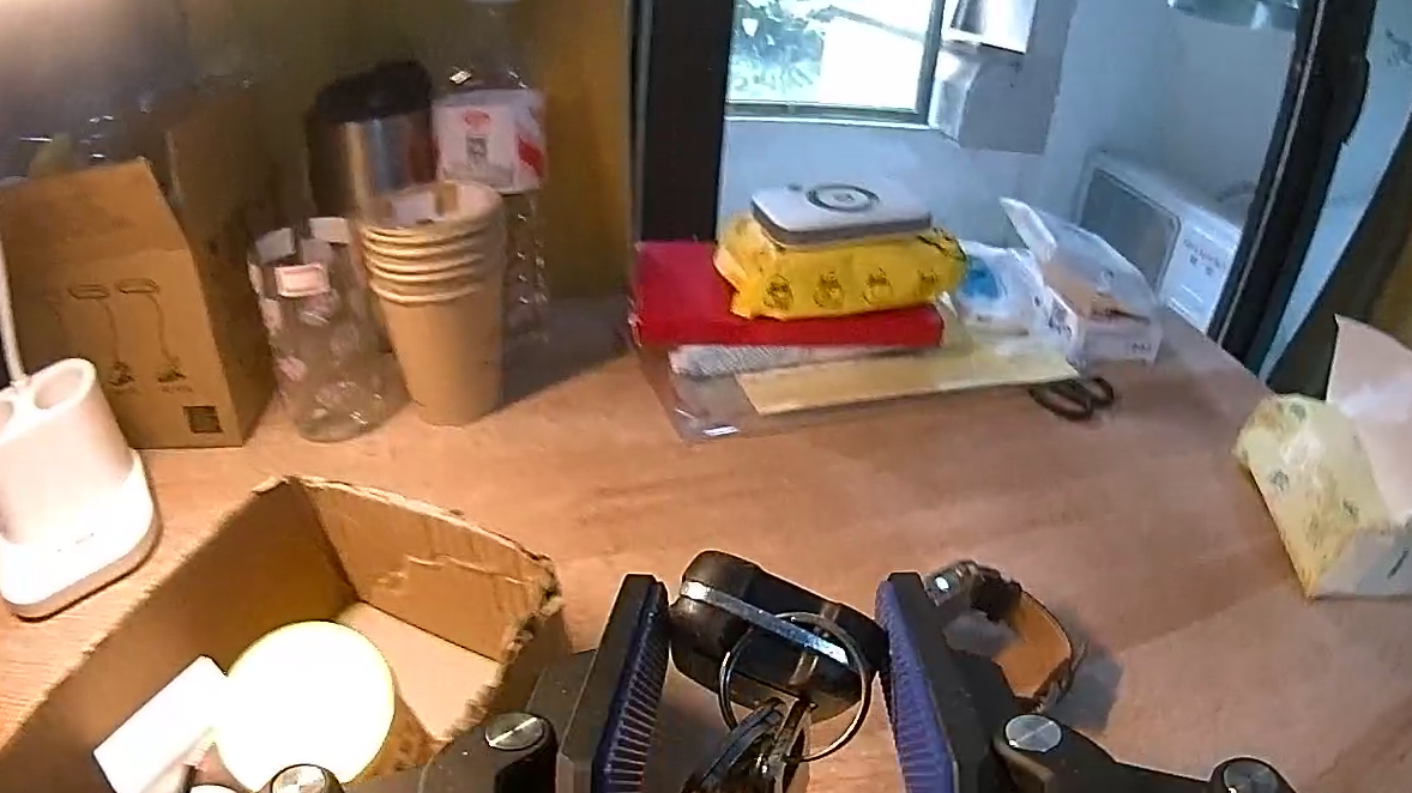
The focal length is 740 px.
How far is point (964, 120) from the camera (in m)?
2.06
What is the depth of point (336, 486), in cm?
23.0
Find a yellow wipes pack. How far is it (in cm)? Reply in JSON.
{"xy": [883, 271], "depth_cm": 41.0}
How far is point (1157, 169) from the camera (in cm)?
211.4
